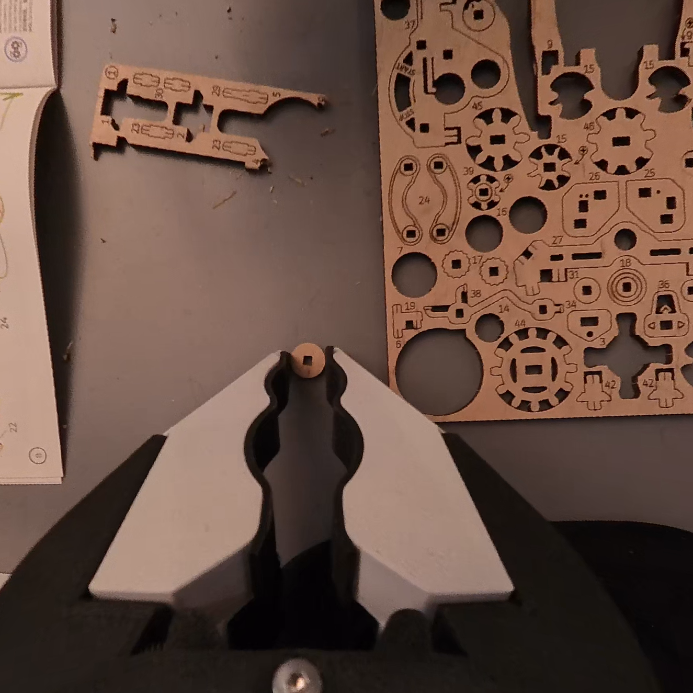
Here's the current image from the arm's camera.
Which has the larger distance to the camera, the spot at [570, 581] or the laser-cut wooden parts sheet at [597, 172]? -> laser-cut wooden parts sheet at [597, 172]
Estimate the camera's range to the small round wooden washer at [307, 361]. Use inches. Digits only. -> 6.1
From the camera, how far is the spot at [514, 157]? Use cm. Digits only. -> 16.4
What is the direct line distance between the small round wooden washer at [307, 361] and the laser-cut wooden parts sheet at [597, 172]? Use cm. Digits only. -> 12.1
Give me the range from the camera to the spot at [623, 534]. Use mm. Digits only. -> 146
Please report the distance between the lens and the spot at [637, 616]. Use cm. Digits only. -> 13.3
